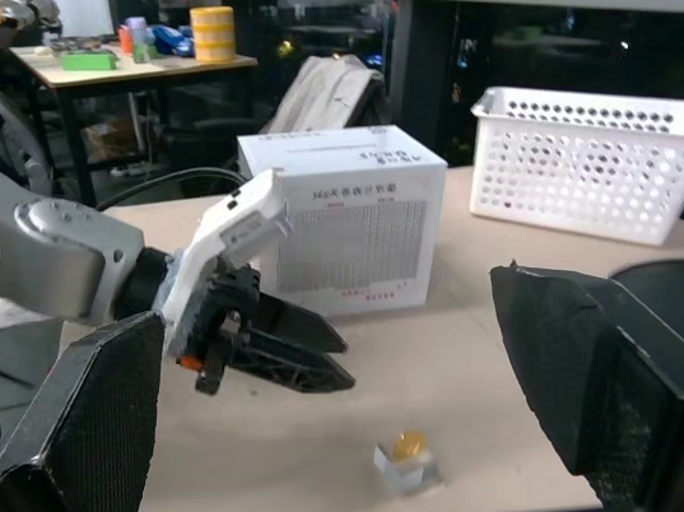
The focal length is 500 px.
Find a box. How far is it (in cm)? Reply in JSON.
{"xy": [362, 186], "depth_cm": 40.8}
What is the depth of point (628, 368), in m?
0.06
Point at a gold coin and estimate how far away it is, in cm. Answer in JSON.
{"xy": [410, 442], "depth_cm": 33.2}
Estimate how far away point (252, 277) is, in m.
0.28
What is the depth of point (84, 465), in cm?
6.6
